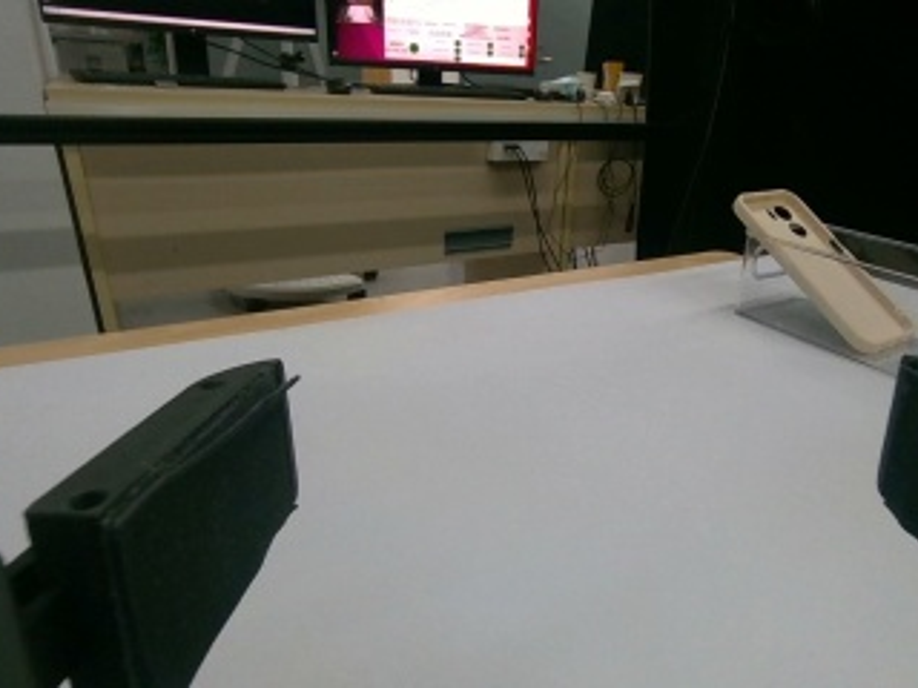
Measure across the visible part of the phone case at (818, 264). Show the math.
Physical size ≈ 17.3 cm
Edge pixels: (755, 193), (894, 349)
Size in the image = √((894 - 755)² + (349 - 193)²) = 209 px
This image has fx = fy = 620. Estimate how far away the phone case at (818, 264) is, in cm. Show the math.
Distance = focal length · physical size / size in the image = 620 · 17.3 / 209 = 51.3 cm
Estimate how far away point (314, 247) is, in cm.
149.8
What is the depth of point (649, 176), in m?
1.633
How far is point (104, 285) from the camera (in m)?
1.294
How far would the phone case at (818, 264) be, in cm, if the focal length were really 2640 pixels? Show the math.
Distance = focal length · physical size / size in the image = 2640 · 17.3 / 209 = 218.5 cm
